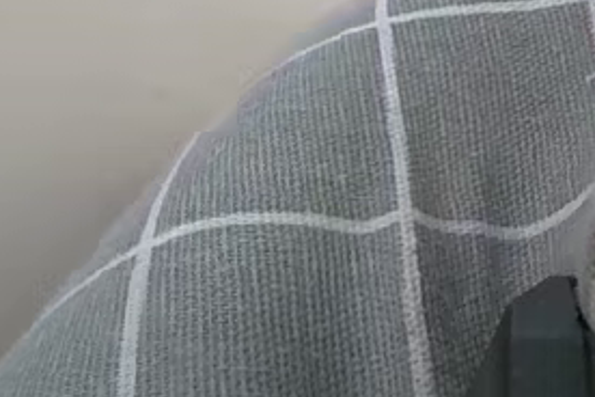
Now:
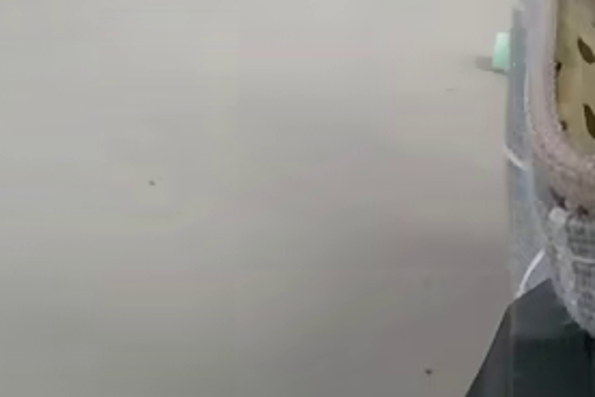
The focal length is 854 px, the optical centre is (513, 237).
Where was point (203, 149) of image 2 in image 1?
[145, 41]
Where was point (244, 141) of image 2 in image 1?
[189, 46]
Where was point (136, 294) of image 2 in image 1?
[55, 169]
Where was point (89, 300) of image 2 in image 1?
[3, 161]
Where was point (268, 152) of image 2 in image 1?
[211, 64]
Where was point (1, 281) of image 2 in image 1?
out of view
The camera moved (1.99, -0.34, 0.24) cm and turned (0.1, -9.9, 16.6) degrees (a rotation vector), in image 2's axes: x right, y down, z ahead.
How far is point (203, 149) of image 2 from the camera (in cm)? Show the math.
Same point in image 1: (145, 41)
Lens distortion: small
With the camera's turn undone = (145, 41) rotated by (-0.1, 9.9, -16.6) degrees = (271, 140)
Parallax in x = 271 - 203 = 68 px
Pixels from centre = 271 - 513 = -242 px
Depth = (focal length * move right - pixels from centre * move ahead) / parallax = (854 * 1.99 - (-242) * 0.24) / 68 = (1699.46 - (-58.08)) / 68 = 1757.54 / 68 = 25.8 cm
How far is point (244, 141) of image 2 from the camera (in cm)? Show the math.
Same point in image 1: (189, 46)
Lens distortion: small
With the camera's turn undone = (189, 46) rotated by (-0.1, 9.9, -16.6) degrees = (309, 132)
Parallax in x = 309 - 244 = 65 px
Pixels from centre = 309 - 513 = -204 px
Depth = (focal length * move right - pixels from centre * move ahead) / parallax = (854 * 1.99 - (-204) * 0.24) / 65 = (1699.46 - (-48.96)) / 65 = 1748.42 / 65 = 26.9 cm
